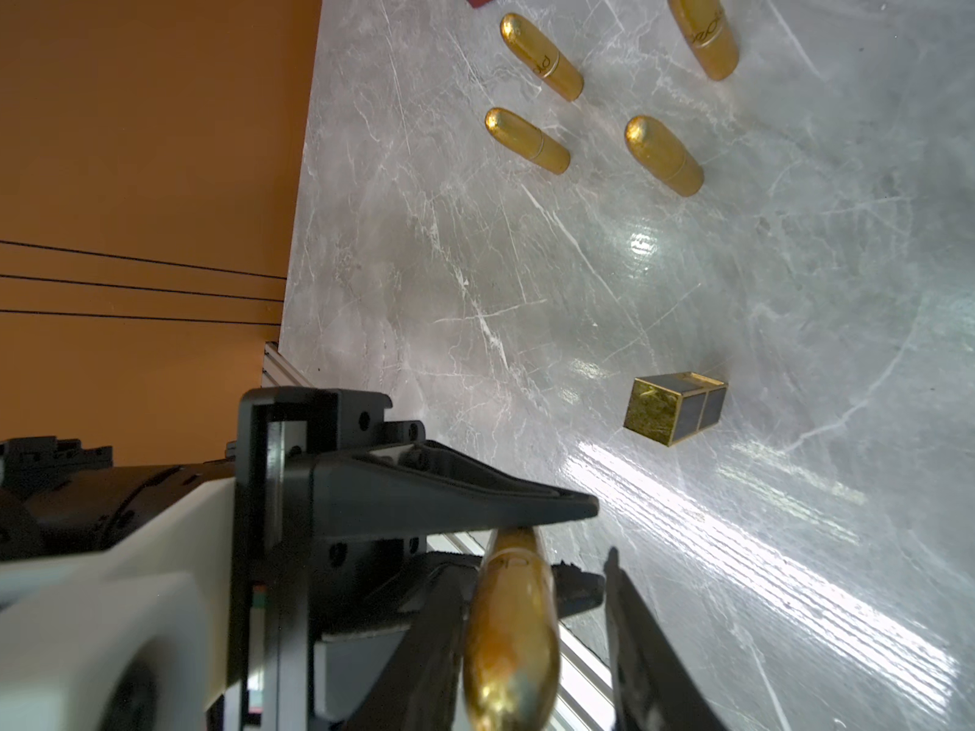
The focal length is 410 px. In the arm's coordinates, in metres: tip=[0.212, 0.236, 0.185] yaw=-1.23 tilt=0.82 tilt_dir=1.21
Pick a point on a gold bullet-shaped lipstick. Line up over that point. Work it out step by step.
Gold bullet-shaped lipstick: at (512, 632)
Spot straight below the gripper: (536, 591)
Error right in the picture ≈ 0.008 m, after correcting for the viewing angle (in raw pixels, the point is left of the landing spot)
Error up in the picture ≈ 0.002 m
Picture right, in the arm's axes = (cos(yaw), sin(yaw)) = (cos(-1.23), sin(-1.23)) = (0.334, -0.942)
Picture up, in the arm's axes = (-sin(yaw), cos(yaw)) = (0.942, 0.334)
Move = error right * picture right + error up * picture up = 0.008 * (0.334, -0.942) + 0.002 * (0.942, 0.334) = (0.005, -0.007) m
New position = tip + move = (0.212, 0.236) + (0.005, -0.007) = (0.217, 0.229) m
Distance to move = sqrt(0.005^2 + (-0.007)^2) = 0.009 m
Lined up to begin with (within 0.02 m)? 0.009 < 0.02, so yes
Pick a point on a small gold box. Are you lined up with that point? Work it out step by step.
Small gold box: at (673, 409)
Spot straight below the gripper: (536, 591)
Error right in the picture ≈ -0.004 m
Error up in the picture ≈ 0.032 m
Picture right, in the arm's axes = (cos(yaw), sin(yaw)) = (cos(-1.23), sin(-1.23)) = (0.334, -0.942)
Picture up, in the arm's axes = (-sin(yaw), cos(yaw)) = (0.942, 0.334)
Move = error right * picture right + error up * picture up = -0.004 * (0.334, -0.942) + 0.032 * (0.942, 0.334) = (0.029, 0.014) m
New position = tip + move = (0.212, 0.236) + (0.029, 0.014) = (0.241, 0.250) m
Distance to move = sqrt(0.029^2 + 0.014^2) = 0.032 m
Lined up (within 0.02 m)? 0.032 >= 0.02, so no
